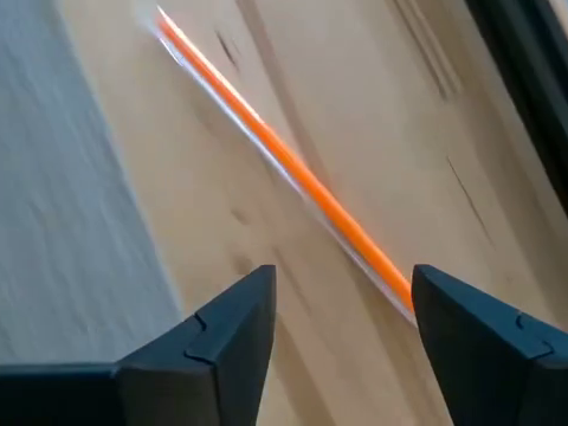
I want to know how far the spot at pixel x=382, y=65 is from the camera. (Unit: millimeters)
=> 167 millimeters
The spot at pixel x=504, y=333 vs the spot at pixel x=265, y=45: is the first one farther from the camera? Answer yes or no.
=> no
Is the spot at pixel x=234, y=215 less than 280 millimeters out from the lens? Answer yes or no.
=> yes
